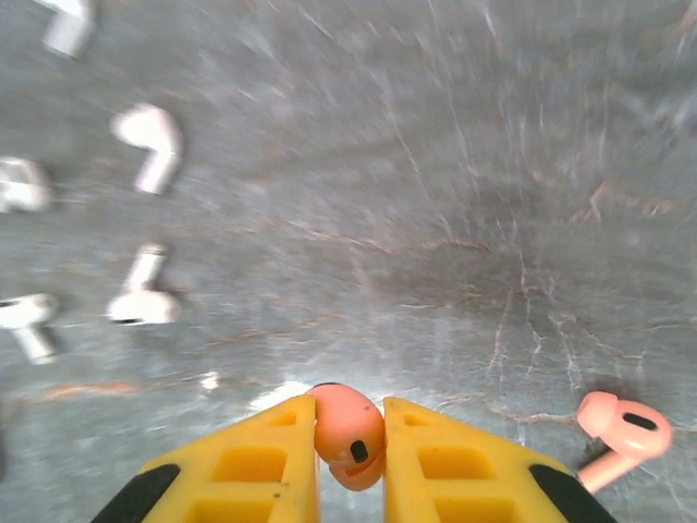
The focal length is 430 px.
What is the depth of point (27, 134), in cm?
19.0
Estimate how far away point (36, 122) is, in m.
0.188
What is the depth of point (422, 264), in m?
0.141
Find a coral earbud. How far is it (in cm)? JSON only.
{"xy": [637, 433], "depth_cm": 11.4}
